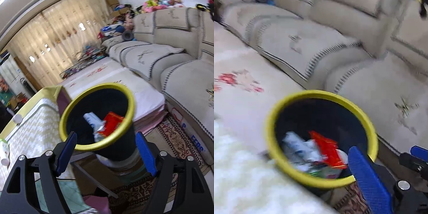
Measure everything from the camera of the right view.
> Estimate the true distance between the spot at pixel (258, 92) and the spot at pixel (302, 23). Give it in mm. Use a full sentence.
The actual distance between the spot at pixel (258, 92) and the spot at pixel (302, 23) is close to 682 millimetres.
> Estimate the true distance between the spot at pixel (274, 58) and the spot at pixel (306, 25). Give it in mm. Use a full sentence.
The actual distance between the spot at pixel (274, 58) and the spot at pixel (306, 25) is close to 371 millimetres.
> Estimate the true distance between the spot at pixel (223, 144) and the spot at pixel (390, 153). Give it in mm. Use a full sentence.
The actual distance between the spot at pixel (223, 144) and the spot at pixel (390, 153) is close to 769 millimetres.
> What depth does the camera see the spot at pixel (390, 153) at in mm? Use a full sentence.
The z-distance from the camera to the spot at pixel (390, 153) is 798 millimetres.
